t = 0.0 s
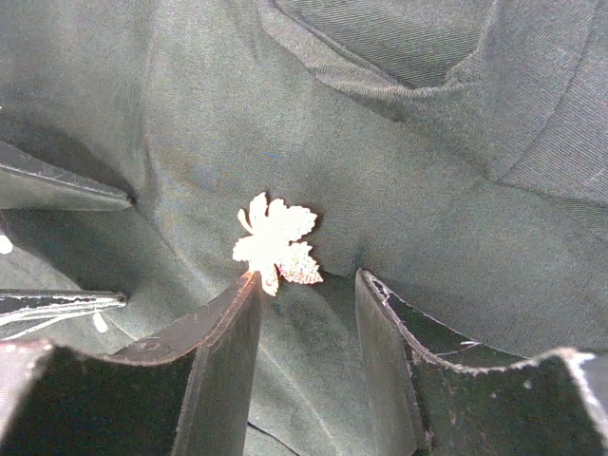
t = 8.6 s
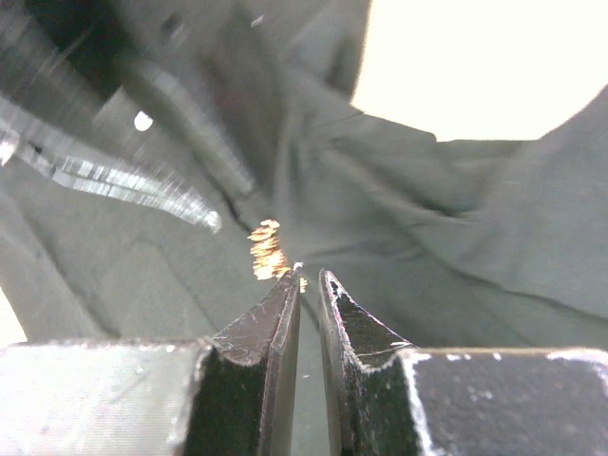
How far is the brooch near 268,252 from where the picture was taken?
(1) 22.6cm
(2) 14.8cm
1
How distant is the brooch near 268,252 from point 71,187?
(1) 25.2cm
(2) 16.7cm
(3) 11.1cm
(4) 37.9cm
2
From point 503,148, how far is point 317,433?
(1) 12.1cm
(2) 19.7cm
2
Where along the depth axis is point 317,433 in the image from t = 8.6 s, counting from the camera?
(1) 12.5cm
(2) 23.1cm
2
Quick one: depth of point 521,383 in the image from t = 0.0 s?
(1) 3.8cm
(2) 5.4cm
1
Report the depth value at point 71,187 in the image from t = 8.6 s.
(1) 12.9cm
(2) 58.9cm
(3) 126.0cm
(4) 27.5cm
4
